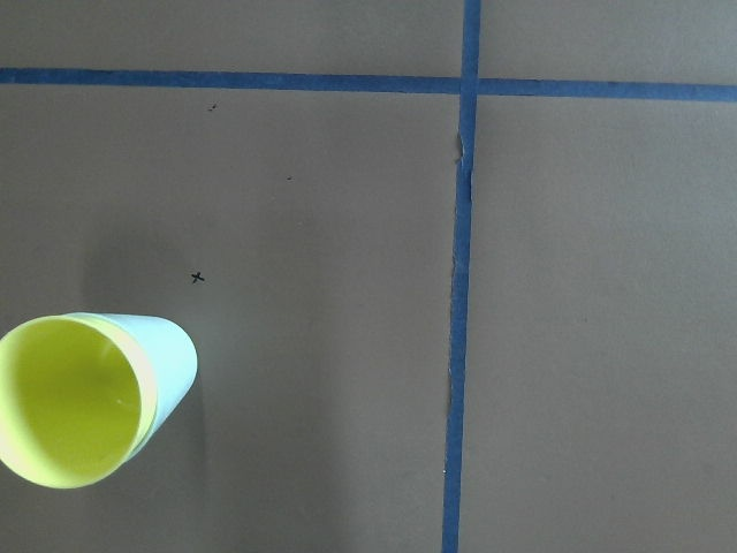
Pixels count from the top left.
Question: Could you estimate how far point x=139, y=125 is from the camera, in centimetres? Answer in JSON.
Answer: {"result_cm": 33.4}

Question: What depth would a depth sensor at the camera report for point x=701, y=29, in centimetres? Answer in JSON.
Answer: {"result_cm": 32.6}

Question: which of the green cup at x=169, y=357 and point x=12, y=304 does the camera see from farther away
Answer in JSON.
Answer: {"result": "point x=12, y=304"}

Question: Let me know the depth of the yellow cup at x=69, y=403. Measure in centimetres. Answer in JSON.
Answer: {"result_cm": 29.3}

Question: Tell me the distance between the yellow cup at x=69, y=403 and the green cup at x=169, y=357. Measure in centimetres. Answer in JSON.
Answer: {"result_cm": 6.3}

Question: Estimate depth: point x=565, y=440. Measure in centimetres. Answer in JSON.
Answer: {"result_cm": 33.5}

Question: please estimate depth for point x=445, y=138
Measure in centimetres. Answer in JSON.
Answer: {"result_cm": 33.0}

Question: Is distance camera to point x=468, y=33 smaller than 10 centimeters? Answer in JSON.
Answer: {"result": false}

